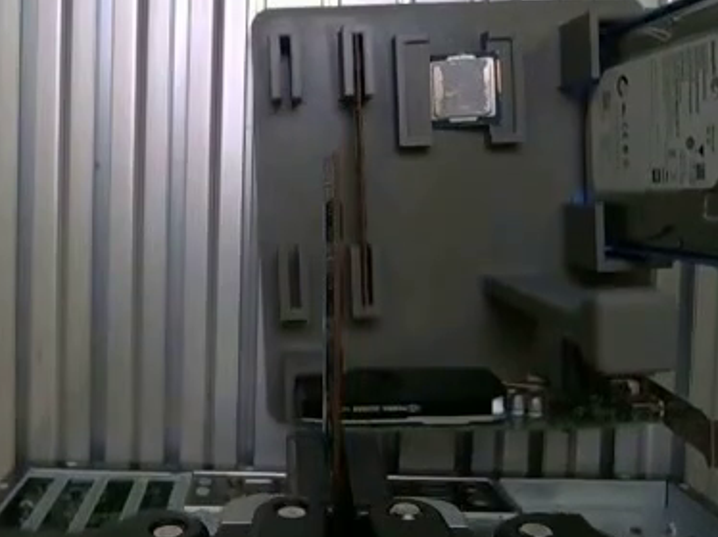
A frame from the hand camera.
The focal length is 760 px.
<question>Checking: how far is the metal bracket at x=705, y=428 from my camera right now?
[a] 66.8 cm
[b] 144.9 cm
[c] 30.8 cm</question>
<answer>[c]</answer>
<question>need distance the point at x=29, y=303 to the small square chip at x=465, y=91
[a] 3.6 cm
[b] 25.0 cm
[c] 6.8 cm
[d] 13.1 cm</question>
<answer>[b]</answer>
<question>The point at x=29, y=303 is how far from the camera?
[a] 22.9 cm
[b] 38.2 cm</question>
<answer>[b]</answer>
<question>Compute the depth of the point at x=647, y=83 in camera coordinates.
[a] 16.9 cm
[b] 67.5 cm
[c] 8.4 cm
[d] 33.8 cm</question>
<answer>[d]</answer>
